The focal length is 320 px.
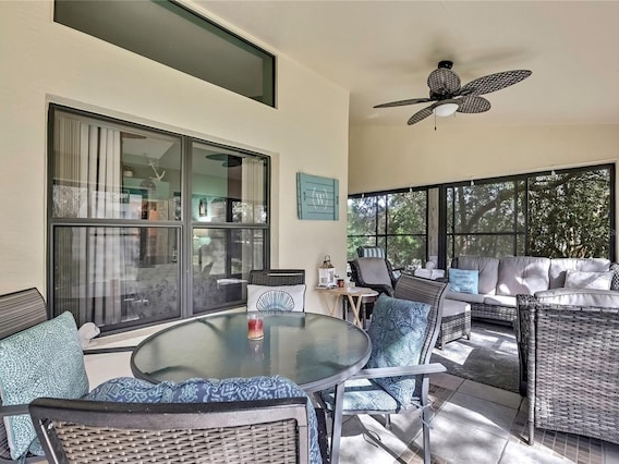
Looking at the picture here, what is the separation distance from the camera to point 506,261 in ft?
16.2

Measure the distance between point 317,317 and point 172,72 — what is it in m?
2.31

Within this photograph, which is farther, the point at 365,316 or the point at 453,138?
the point at 453,138

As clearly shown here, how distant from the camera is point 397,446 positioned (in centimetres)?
199

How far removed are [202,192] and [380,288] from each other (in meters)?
2.85

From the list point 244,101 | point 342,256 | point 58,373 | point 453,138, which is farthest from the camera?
point 453,138

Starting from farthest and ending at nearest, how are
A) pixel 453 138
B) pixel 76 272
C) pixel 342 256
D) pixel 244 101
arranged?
pixel 453 138 → pixel 342 256 → pixel 244 101 → pixel 76 272

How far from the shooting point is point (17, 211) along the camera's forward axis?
1866 mm

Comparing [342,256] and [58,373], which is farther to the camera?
[342,256]

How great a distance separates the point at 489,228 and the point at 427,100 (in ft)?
10.2

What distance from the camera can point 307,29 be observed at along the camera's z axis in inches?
124

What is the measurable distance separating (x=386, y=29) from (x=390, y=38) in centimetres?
14

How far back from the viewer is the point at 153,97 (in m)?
2.50

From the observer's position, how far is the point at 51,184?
210cm

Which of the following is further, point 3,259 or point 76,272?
point 76,272

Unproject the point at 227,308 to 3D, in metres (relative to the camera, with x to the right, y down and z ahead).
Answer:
(-0.83, 0.77, 3.19)

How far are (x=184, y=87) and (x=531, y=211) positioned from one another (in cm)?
535

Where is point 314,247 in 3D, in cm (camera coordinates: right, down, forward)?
(6, 20, 406)

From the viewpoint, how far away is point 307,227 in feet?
13.0

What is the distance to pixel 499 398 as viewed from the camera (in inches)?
103

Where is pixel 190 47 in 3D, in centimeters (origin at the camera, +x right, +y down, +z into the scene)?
(-112, -173, 297)

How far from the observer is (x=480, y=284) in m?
4.94

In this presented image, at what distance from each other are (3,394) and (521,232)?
20.4ft
